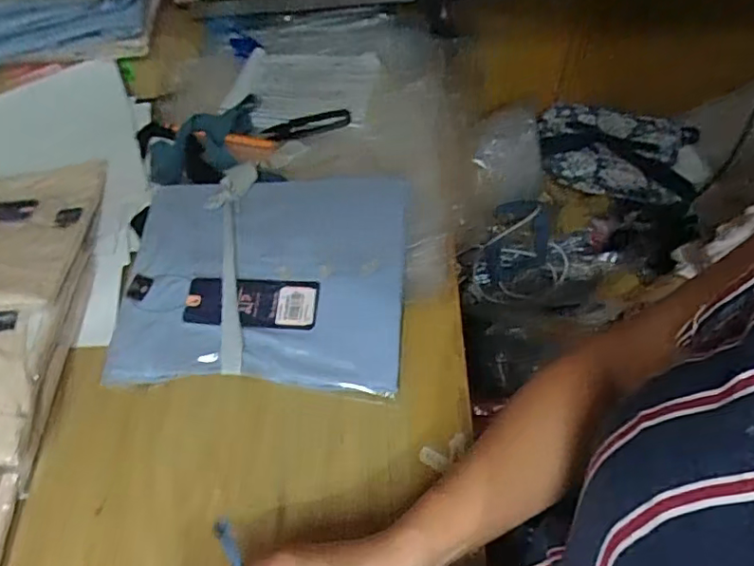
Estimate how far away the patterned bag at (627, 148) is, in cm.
101.1
